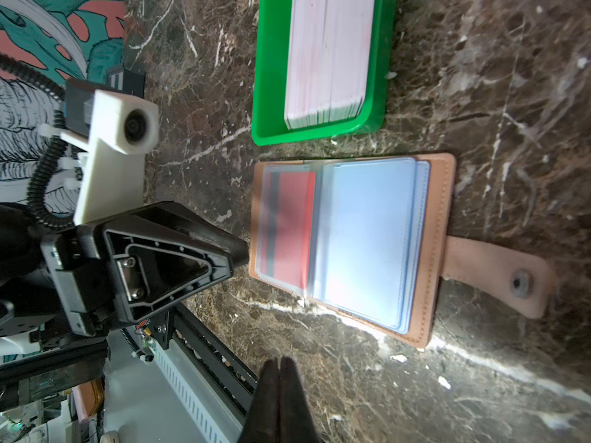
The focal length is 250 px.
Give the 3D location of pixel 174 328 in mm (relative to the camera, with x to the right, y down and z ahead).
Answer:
(-190, 156, 369)

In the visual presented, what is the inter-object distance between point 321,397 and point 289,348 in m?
0.043

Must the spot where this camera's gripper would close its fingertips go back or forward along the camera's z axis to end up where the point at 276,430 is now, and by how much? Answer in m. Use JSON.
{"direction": "back", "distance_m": 0.032}

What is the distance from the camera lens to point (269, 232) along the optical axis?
219mm

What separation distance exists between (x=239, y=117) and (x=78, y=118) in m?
0.157

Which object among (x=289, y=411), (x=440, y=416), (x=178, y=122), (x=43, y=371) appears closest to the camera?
(x=289, y=411)

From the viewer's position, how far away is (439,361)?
5.82 inches

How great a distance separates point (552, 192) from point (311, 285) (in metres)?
0.138

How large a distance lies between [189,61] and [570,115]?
0.387 meters

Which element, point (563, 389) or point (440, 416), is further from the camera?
point (440, 416)

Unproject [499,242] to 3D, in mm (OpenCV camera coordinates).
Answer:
(102, 10, 133)

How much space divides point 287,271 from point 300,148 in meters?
0.098

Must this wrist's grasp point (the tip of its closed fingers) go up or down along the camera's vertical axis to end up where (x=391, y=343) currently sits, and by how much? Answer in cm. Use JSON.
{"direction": "down", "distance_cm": 2.1}

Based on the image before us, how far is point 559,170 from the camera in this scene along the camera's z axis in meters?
0.121

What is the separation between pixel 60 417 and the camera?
862 millimetres

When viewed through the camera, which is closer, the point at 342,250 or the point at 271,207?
the point at 342,250

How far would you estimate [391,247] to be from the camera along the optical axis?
158 millimetres

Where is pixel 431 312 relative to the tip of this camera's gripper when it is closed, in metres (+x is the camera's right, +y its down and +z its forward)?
(0.084, -0.004, 0.054)

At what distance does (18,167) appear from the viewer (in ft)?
1.547

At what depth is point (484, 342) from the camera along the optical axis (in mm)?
135

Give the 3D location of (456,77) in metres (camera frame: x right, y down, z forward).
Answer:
(0.087, -0.073, 0.146)

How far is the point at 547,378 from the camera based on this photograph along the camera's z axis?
121mm

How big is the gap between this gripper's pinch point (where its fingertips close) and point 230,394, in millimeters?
238

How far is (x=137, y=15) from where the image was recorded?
484 millimetres

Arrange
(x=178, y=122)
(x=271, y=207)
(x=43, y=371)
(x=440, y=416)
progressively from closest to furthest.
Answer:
(x=440, y=416)
(x=271, y=207)
(x=178, y=122)
(x=43, y=371)

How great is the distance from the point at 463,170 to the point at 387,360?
0.118m

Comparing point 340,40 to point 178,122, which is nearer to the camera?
point 340,40
